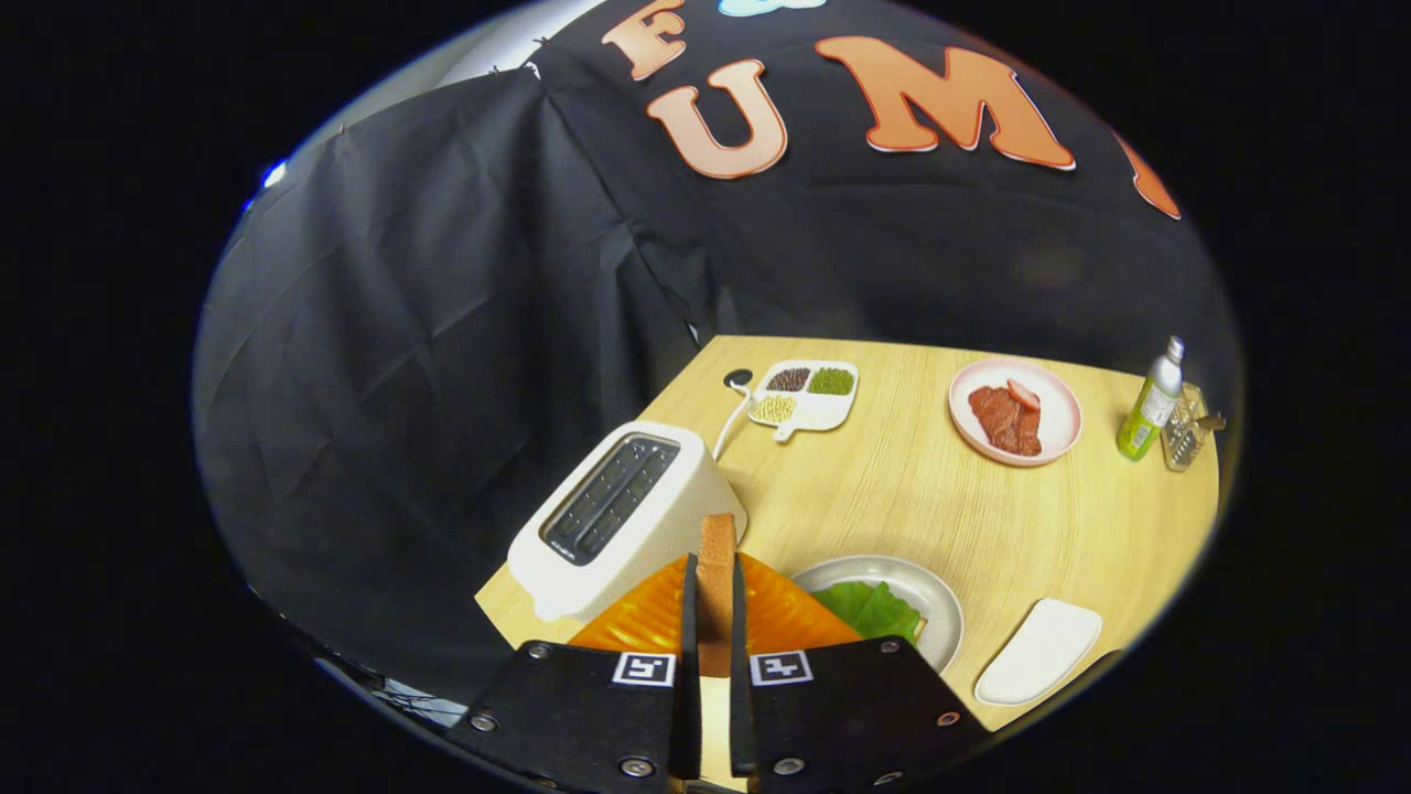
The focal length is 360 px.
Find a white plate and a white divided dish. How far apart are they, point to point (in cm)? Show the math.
White plate: at (913, 582), depth ≈ 26.0 cm
White divided dish: at (820, 409), depth ≈ 49.5 cm
Offset in the image plane ≈ 18.7 cm
Depth offset = 49.5 - 26.0 = 23.5 cm
Straight-line distance = sqrt(offset in the image plane^2 + depth offset^2) = sqrt(18.7^2 + 23.5^2) = 30.0 cm
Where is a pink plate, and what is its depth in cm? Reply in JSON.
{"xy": [987, 373], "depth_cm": 42.0}
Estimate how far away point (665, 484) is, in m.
0.27
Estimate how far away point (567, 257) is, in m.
0.82
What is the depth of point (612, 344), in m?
0.96
